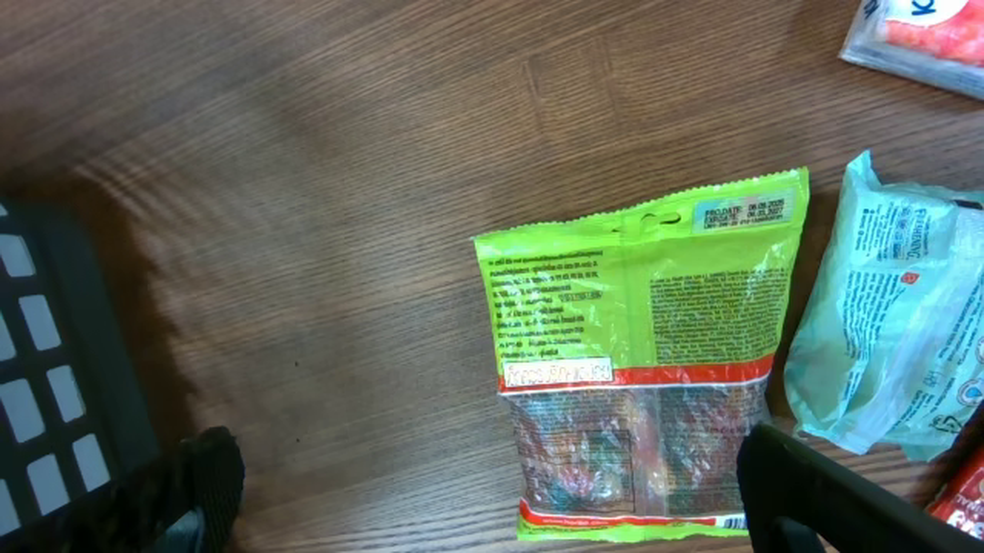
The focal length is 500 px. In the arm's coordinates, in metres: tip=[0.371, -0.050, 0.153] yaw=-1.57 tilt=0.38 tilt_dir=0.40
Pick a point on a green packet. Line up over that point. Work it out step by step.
Green packet: pixel (637, 292)
Spot straight below the gripper: (536, 322)
Error right in the image ≈ 0.044 m
Error up in the image ≈ 0.016 m
Image right, in the arm's axes = (cos(yaw), sin(yaw)) = (cos(-1.57), sin(-1.57)) = (0.001, -1.000)
Image up, in the arm's axes = (-sin(yaw), cos(yaw)) = (1.000, 0.001)
Move = error right × image right + error up × image up = 0.044 × (0.001, -1.000) + 0.016 × (1.000, 0.001) = (0.016, -0.044) m
Goal = tip + move = (0.371, -0.050) + (0.016, -0.044) = (0.387, -0.094) m
Length of the move = √(0.016² + (-0.044)²) = 0.047 m
Lined up before the move (within 0.02 m)? 0.047 ≥ 0.02, so no
